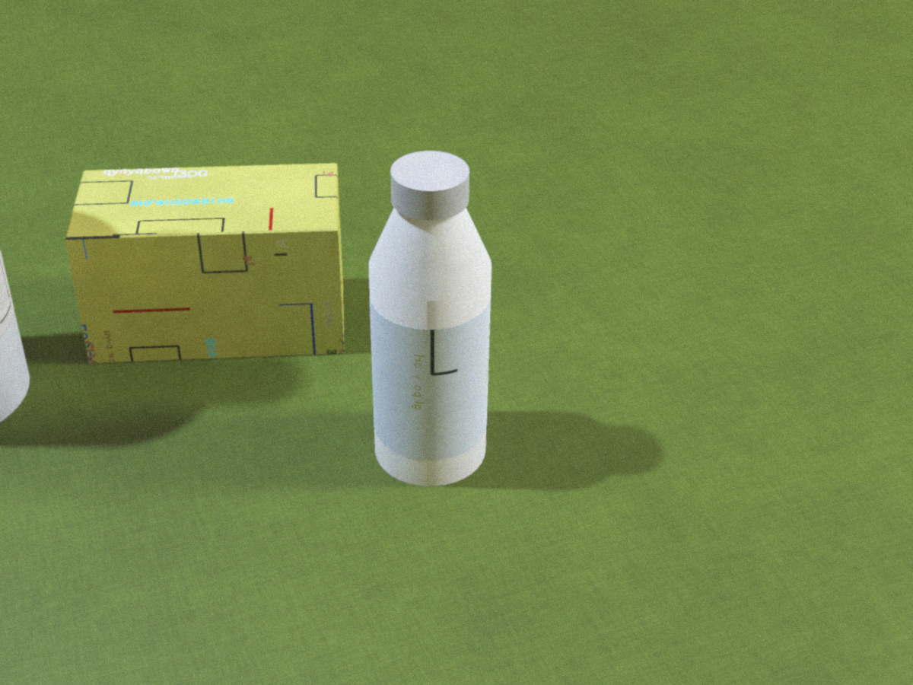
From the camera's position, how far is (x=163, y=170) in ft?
2.141

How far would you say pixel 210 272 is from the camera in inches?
24.48

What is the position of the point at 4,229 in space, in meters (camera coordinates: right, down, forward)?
(-0.247, -0.062, 0.741)

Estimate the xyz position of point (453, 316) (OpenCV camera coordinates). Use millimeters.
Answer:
(-1, -10, 531)

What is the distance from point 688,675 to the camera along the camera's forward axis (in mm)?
505

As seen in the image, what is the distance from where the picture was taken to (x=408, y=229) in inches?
20.44

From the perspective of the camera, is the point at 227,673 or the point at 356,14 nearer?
the point at 227,673

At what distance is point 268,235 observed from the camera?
612mm

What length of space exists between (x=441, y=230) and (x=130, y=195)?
18.9 centimetres

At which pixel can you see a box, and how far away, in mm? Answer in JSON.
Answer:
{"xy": [208, 262], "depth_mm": 619}

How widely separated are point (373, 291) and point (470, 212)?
9.09 inches

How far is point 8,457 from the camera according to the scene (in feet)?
1.954

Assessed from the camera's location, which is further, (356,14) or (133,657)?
(356,14)

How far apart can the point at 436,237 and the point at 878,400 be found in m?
0.244

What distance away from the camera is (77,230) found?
0.610m

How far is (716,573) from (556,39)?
0.499 m

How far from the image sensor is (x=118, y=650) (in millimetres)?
512

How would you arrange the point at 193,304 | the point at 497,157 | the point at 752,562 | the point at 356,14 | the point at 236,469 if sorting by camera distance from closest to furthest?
the point at 752,562
the point at 236,469
the point at 193,304
the point at 497,157
the point at 356,14
